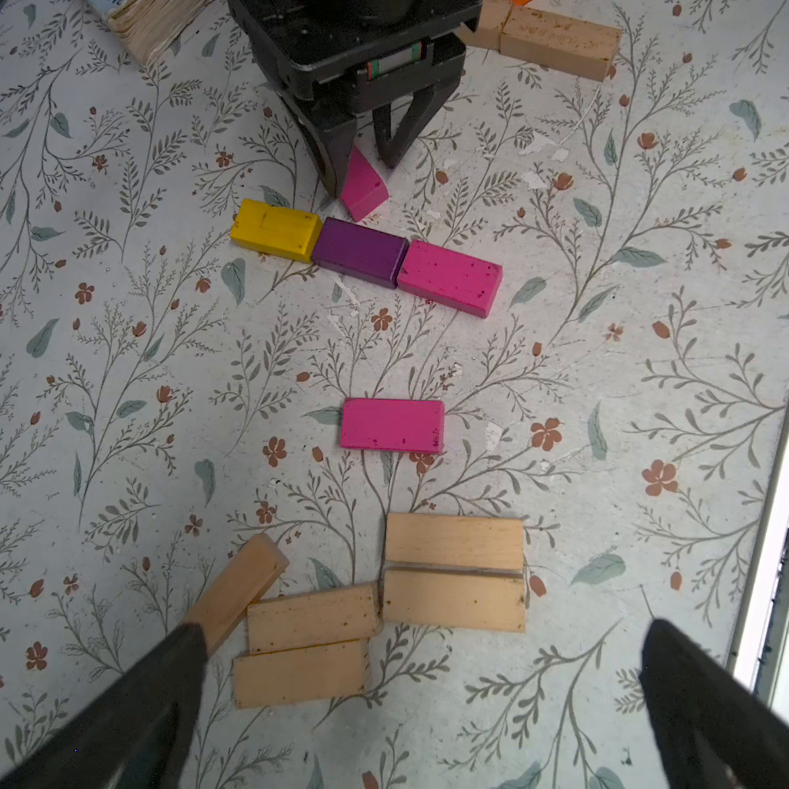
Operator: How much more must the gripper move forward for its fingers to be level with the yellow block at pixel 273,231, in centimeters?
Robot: roughly 25.0 centimeters
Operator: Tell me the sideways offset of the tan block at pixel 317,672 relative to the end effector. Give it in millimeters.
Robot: left 56 millimeters
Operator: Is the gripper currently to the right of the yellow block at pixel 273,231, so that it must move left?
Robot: yep
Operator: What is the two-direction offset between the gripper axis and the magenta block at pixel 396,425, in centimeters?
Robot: left 1.4 centimeters; down 4.4 centimeters
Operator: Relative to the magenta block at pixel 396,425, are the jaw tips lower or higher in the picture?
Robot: lower
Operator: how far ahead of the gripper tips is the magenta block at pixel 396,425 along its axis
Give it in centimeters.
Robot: roughly 15.9 centimeters
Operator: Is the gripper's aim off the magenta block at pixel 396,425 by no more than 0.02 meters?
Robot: nope
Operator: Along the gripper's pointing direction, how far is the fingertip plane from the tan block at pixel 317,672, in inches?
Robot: roughly 3.4 inches
